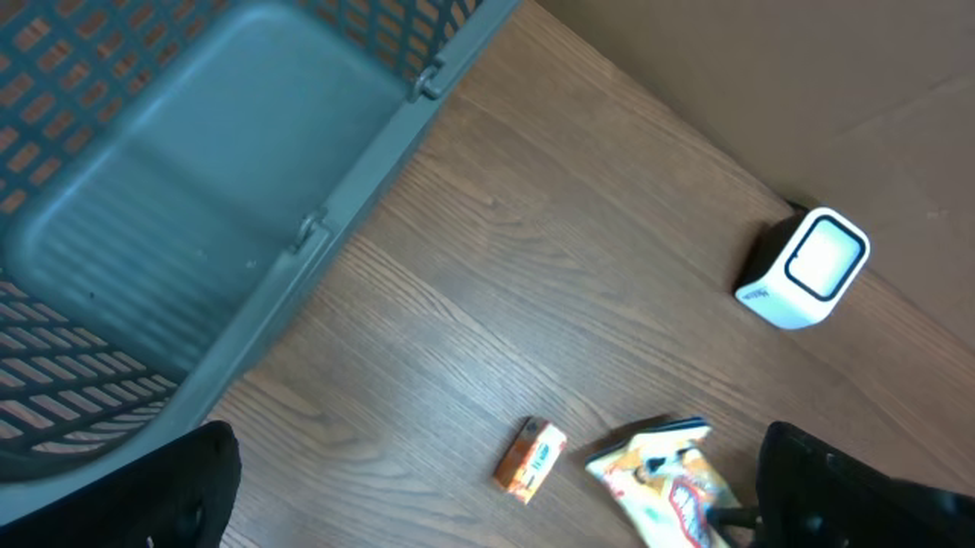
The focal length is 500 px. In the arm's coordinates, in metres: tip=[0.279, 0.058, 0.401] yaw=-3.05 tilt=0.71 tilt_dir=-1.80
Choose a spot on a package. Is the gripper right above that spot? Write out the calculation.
Package: pixel (526, 465)
Where the gripper would land: (376, 394)
Offset right in the picture ≈ 0.143 m
Offset up in the picture ≈ -0.064 m
Picture right, in the arm's axes = (cos(yaw), sin(yaw)) = (cos(-3.05), sin(-3.05)) = (-0.996, -0.091)
Picture up, in the arm's axes = (-sin(yaw), cos(yaw)) = (0.091, -0.996)
Move = offset right × picture right + offset up × picture up = 0.143 × (-0.996, -0.091) + (-0.064) × (0.091, -0.996) = (-0.148, 0.051) m
Goal = tip + move = (0.279, 0.058) + (-0.148, 0.051) = (0.131, 0.109) m
Length of the move = √((-0.148)² + 0.051²) = 0.157 m
Lined up (within 0.02 m)? 0.157 ≥ 0.02, so no
